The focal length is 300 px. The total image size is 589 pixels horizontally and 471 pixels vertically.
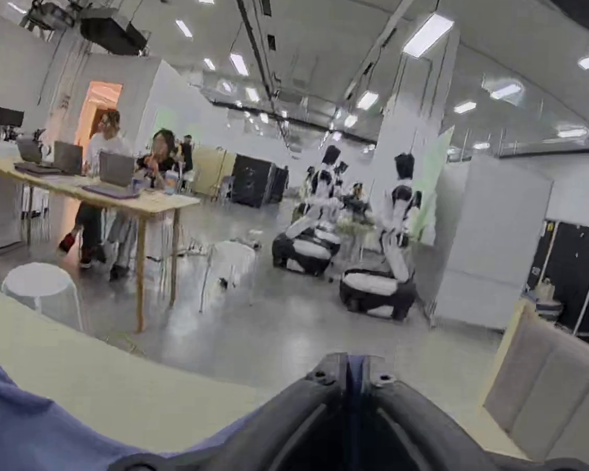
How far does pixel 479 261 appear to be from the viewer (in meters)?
2.481

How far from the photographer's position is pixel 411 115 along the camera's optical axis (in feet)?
16.718

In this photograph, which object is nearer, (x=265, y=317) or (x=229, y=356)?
(x=229, y=356)

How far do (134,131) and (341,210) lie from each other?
5.044 meters

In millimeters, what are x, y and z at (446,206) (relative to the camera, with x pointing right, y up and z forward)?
(1600, 311, 2864)

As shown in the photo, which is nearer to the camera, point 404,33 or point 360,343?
point 360,343

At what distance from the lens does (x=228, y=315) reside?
7.048 ft

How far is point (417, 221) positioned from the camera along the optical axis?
3099mm

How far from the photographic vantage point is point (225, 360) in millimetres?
1609

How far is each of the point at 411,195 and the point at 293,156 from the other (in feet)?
20.278

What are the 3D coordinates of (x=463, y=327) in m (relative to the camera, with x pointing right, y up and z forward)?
(1.692, -0.973, 2.624)

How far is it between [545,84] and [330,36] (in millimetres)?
5355

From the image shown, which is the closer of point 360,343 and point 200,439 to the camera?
point 200,439

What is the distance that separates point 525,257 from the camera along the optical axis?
2376mm

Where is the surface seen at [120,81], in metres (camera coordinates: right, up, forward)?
(-4.223, 3.417, 5.706)

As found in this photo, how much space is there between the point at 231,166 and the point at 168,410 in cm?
766.8

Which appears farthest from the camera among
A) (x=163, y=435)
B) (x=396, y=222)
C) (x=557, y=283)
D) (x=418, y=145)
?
(x=418, y=145)

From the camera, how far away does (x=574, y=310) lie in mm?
2394

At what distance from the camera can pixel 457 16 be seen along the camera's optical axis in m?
3.953

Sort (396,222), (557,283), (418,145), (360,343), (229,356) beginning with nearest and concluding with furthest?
1. (229,356)
2. (360,343)
3. (396,222)
4. (557,283)
5. (418,145)

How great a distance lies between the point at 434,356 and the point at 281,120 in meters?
7.450

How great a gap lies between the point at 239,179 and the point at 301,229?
15.884ft

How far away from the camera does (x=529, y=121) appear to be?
6080 mm
